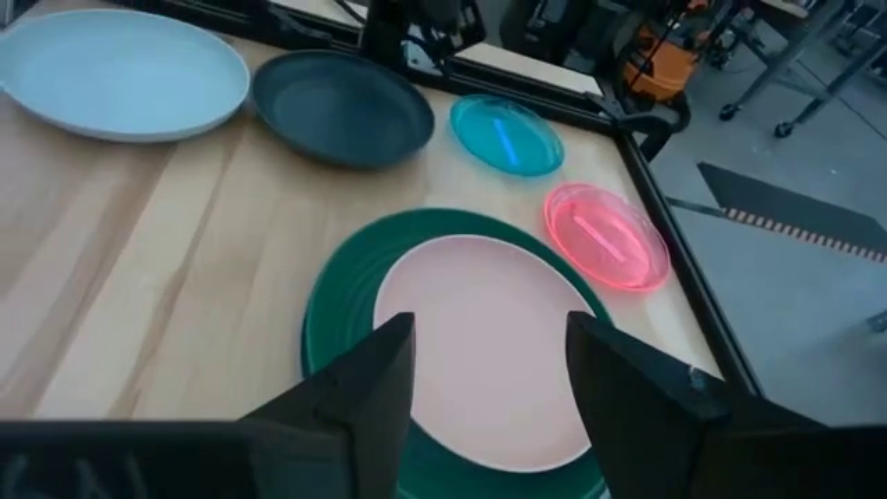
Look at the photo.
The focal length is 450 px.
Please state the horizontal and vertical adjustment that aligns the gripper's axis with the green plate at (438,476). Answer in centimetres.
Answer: Left: 1.6 centimetres, then down: 16.5 centimetres
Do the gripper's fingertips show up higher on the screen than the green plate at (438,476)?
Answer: Yes
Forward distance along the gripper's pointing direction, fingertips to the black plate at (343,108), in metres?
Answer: 0.425 metres
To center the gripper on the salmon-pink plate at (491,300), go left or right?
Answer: Right
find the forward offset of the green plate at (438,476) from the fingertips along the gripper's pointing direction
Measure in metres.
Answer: 0.110 metres
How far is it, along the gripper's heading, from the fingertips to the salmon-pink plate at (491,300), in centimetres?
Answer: 25.0 centimetres
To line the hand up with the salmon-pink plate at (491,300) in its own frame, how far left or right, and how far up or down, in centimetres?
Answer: Right: 2.7 centimetres, then down: 11.6 centimetres
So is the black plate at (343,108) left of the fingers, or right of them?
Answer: Left
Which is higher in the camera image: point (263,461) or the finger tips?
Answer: The finger tips
